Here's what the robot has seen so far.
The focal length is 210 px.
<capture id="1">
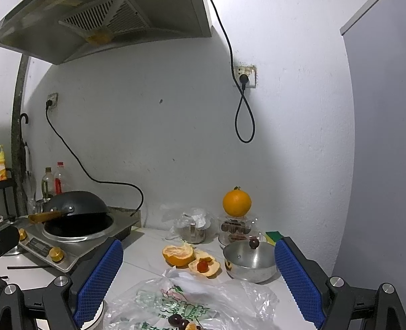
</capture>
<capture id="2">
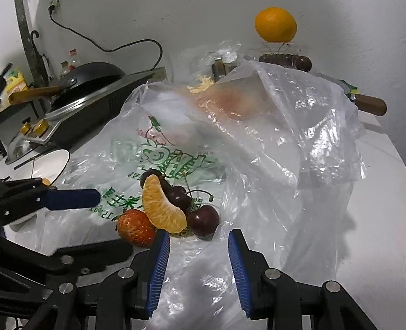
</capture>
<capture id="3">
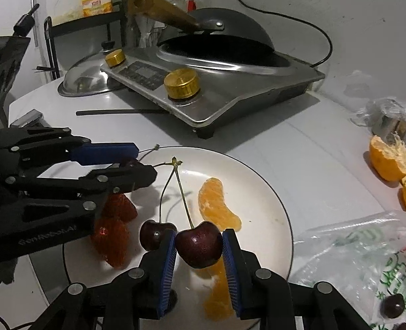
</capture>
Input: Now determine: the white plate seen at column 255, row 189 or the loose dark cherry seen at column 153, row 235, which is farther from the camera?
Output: The white plate
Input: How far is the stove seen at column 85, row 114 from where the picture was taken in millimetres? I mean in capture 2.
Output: About 412 mm
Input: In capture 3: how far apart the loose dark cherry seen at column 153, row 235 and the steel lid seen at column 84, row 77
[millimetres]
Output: About 488 mm
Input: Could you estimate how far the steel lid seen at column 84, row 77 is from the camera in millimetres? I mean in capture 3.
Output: About 435 mm
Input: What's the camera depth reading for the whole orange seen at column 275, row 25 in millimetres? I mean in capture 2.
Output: About 338 mm
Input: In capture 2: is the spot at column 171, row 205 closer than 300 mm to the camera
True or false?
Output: True
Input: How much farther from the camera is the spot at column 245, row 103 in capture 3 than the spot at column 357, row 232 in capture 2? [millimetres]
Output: 122 mm
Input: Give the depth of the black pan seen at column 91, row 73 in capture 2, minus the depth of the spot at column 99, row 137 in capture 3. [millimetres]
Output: 252 mm
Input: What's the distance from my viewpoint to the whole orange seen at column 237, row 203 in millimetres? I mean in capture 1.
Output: About 634 mm
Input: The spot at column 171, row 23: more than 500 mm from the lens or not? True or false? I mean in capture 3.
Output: False
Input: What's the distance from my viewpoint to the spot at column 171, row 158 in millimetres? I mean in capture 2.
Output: About 274 mm
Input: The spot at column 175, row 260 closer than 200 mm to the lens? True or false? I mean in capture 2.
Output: True
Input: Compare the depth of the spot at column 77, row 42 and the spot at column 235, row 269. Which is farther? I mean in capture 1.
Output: The spot at column 77, row 42
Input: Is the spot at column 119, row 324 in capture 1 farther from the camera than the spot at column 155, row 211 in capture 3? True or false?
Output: True
